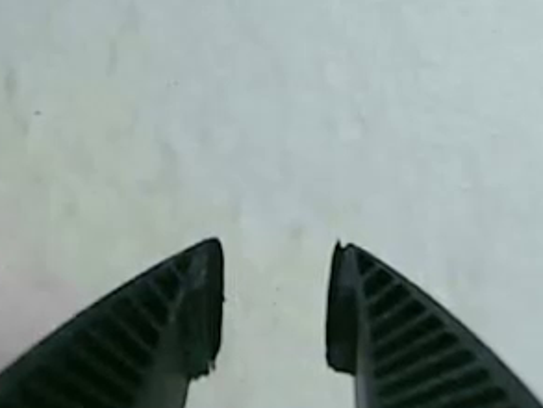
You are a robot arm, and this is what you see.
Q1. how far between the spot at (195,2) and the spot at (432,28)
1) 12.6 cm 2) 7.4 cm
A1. 2)

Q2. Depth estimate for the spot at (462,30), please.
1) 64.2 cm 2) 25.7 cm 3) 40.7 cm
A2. 2)

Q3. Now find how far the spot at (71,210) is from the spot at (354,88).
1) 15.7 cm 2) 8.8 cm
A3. 2)

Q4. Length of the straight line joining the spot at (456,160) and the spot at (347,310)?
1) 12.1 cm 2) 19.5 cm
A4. 1)

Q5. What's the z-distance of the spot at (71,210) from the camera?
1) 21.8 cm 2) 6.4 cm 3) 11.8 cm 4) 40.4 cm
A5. 1)

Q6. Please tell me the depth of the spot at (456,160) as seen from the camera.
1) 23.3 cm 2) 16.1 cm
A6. 1)

